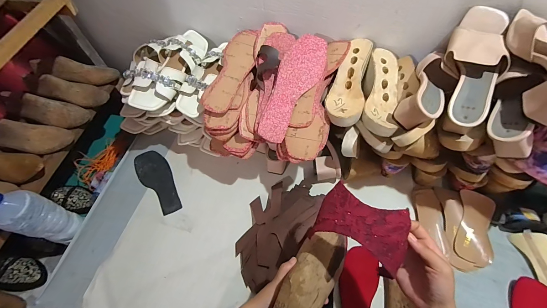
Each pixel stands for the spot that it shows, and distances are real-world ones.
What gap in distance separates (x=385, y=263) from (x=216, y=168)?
1.594ft

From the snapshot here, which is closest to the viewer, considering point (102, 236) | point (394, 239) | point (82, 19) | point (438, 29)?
point (394, 239)

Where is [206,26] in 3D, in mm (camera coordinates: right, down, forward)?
(-176, -337, 682)

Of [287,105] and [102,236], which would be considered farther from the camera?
[102,236]

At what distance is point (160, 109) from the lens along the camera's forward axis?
61.6cm

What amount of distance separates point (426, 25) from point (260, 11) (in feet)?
1.21

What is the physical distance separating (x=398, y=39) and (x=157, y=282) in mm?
764

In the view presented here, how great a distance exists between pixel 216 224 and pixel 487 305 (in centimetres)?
59.7

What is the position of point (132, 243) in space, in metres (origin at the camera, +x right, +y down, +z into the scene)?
(-0.326, 0.207, 0.600)

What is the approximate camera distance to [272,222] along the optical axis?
0.58 m

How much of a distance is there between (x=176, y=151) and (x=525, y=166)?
789mm

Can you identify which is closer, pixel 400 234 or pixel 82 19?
pixel 400 234

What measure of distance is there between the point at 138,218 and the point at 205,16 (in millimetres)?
535

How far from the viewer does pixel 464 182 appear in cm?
57.7

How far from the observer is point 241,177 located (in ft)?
2.27

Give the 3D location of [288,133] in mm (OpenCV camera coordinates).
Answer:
(31, -45, 549)

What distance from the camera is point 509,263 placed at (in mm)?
556

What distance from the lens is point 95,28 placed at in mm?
835

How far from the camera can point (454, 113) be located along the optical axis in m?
0.46

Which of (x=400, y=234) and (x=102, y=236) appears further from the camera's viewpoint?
(x=102, y=236)

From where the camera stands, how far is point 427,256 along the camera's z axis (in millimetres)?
334

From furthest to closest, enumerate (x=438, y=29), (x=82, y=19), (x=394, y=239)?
(x=82, y=19), (x=438, y=29), (x=394, y=239)

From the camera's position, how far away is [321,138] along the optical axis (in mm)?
526
